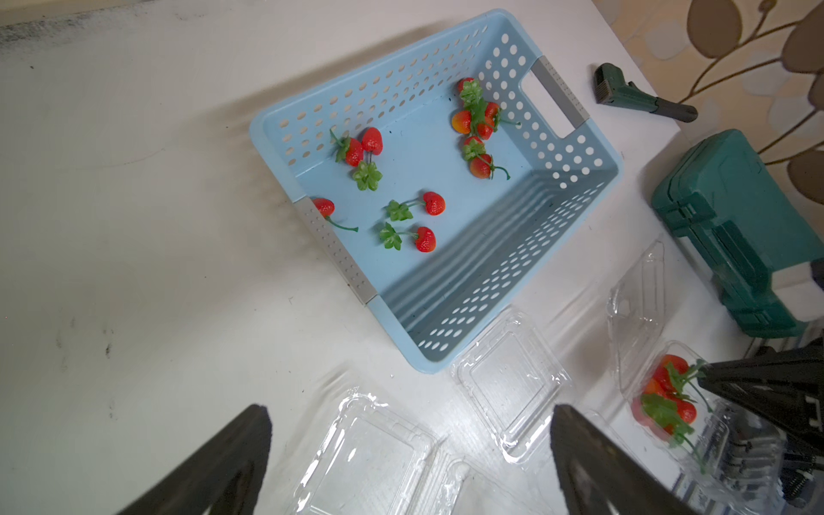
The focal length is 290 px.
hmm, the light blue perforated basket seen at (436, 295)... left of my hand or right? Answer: right
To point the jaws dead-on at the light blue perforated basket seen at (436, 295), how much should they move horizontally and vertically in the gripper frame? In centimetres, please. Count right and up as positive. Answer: (2.6, -7.8)
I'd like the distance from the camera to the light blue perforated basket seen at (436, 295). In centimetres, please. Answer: 29.2
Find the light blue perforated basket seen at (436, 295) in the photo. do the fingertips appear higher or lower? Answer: lower
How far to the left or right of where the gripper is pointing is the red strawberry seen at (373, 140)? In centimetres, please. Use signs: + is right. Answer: -3.9
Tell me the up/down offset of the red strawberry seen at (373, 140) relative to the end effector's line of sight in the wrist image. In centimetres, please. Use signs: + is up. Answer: 5.3
